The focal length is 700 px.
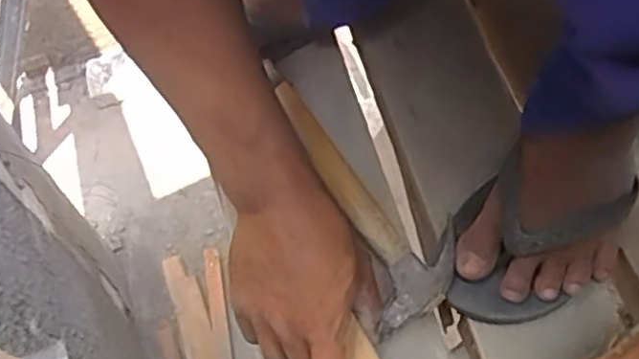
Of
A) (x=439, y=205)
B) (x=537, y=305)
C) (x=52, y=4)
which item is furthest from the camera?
(x=52, y=4)

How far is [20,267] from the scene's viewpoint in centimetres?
135.6

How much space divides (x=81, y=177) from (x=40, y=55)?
0.521 meters

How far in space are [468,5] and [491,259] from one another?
0.277m

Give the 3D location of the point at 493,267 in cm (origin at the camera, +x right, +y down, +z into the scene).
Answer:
(12.8, 6.5, 52.0)

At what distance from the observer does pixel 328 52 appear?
0.640 m

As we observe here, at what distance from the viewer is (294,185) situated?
1.406 ft

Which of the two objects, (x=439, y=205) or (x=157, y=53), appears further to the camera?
(x=439, y=205)

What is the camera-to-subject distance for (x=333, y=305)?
0.434 m

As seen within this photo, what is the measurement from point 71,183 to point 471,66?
2.251 metres

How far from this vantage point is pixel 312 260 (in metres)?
0.434

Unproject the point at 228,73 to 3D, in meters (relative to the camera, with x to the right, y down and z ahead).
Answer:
(-0.054, -0.063, 0.408)

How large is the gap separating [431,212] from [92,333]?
1.315 m

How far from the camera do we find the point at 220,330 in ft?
7.586

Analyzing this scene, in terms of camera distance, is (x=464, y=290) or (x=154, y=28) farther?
(x=464, y=290)

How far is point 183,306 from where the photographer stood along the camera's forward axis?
2378 millimetres

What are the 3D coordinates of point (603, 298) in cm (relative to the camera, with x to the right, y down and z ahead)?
(21.2, 8.9, 52.8)

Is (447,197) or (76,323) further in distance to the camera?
(76,323)

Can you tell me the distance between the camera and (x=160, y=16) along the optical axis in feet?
1.252

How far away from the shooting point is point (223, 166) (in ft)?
1.427

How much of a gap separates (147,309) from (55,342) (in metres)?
0.946

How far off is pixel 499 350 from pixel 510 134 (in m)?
0.222

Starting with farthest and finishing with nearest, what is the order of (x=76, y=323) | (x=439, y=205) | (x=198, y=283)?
(x=198, y=283), (x=76, y=323), (x=439, y=205)
